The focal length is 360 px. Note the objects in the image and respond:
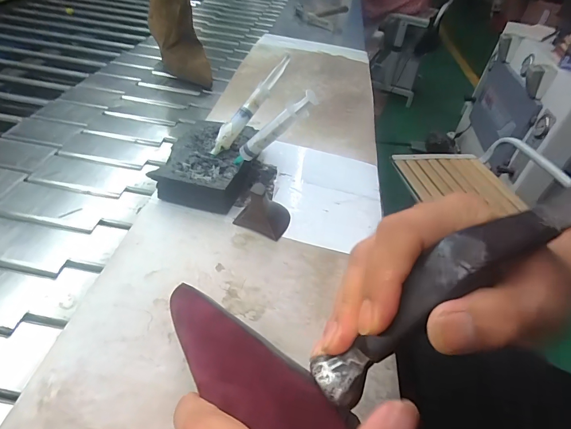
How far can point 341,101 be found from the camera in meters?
0.615

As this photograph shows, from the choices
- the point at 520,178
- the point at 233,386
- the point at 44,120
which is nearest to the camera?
the point at 233,386

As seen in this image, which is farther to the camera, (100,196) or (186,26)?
(186,26)

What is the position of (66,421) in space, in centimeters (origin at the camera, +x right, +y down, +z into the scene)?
(-13.5, 12.8, 22.0)

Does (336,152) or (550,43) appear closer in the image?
(336,152)

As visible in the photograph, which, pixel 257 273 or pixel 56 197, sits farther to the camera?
pixel 56 197

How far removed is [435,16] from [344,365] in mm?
2550

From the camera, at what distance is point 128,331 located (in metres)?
0.267

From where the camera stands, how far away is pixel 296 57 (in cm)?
75.5

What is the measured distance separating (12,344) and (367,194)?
1.243 ft

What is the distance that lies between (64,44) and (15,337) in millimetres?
790

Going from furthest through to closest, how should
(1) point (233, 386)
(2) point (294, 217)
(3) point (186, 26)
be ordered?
(3) point (186, 26)
(2) point (294, 217)
(1) point (233, 386)

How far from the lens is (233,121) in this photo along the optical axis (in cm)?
38.8

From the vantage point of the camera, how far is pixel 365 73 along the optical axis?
73.9 cm

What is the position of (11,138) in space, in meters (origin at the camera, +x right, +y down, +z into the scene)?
(-0.403, -0.111, 0.522)

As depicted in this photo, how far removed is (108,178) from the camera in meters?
0.483

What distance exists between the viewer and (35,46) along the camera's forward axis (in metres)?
0.811

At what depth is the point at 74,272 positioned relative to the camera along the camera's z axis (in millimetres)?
364

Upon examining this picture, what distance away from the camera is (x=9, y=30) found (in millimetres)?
874

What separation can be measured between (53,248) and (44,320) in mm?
91

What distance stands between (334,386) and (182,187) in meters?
0.253

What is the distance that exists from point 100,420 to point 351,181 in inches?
13.42

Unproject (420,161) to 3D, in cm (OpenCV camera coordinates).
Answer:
(38.4, -15.1, 101.2)
